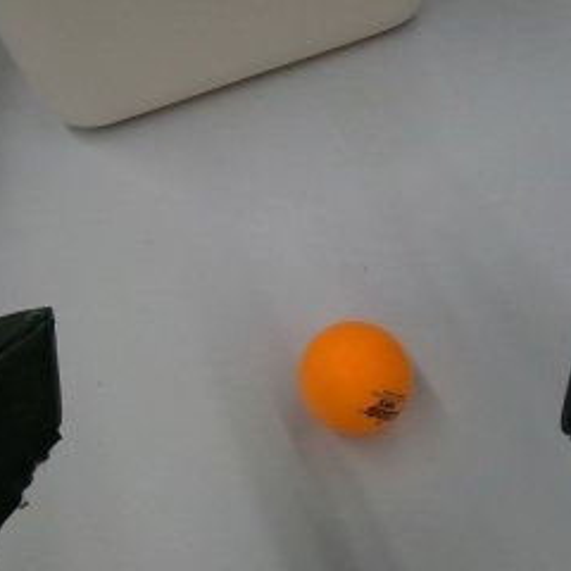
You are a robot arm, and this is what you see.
Q1. Looking at the picture, what's the actual width of the ball at (355, 379), in cm? Just the number.
A1. 3.9

Q2. how far away is the white table at (231, 239) from the camera in this shot
Report lengths in cm. Just the number.
A2. 25.2

Q3. How far away from the viewer does the ball at (355, 379) sit, in cm? Just the number.
A3. 17.1

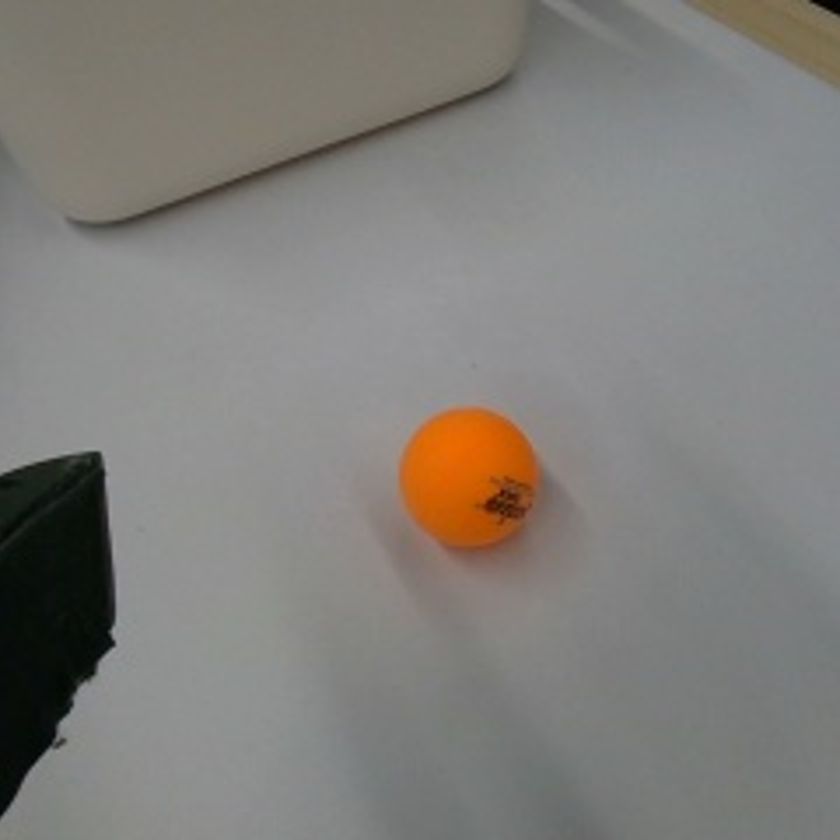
Q4. how far away is the ball at (470, 477) from the camera in this shot
Report lengths in cm. Just the number.
A4. 20.6

